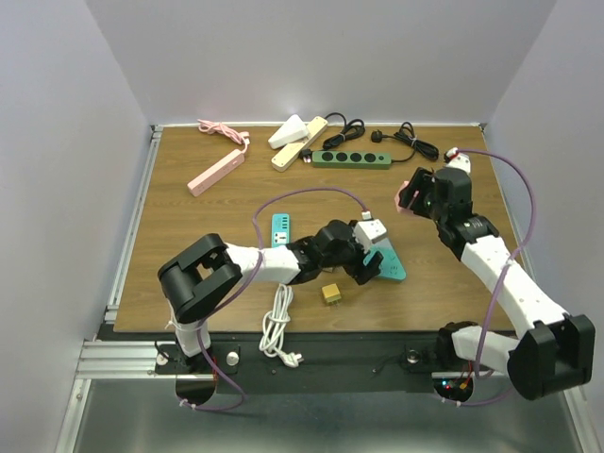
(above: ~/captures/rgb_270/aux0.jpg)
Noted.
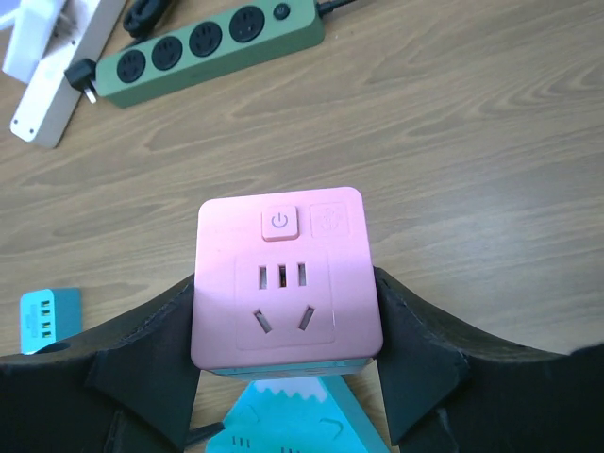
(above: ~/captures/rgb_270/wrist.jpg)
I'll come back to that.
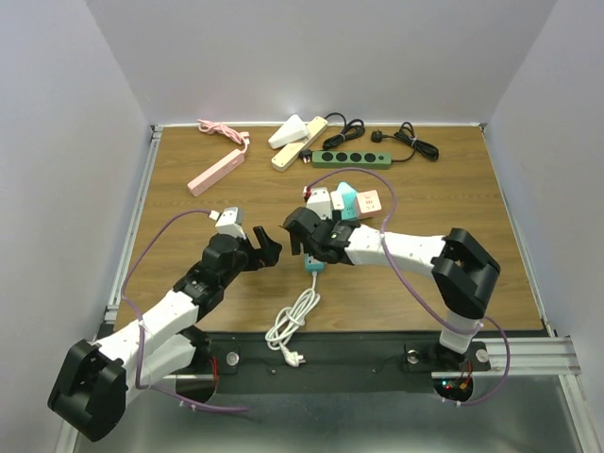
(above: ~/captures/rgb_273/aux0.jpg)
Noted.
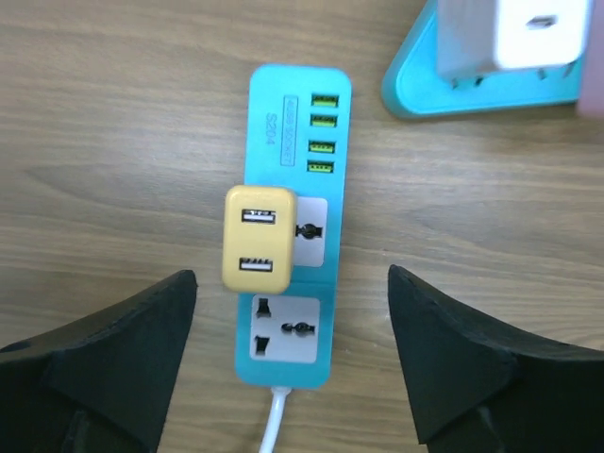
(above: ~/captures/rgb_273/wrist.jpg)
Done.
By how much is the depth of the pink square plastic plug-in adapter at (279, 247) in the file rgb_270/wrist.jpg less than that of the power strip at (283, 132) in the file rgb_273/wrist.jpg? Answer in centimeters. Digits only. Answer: 5.5
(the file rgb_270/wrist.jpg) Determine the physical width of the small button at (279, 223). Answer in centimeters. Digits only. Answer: 1.2
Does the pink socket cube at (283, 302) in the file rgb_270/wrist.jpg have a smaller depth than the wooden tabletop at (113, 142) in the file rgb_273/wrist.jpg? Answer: Yes.
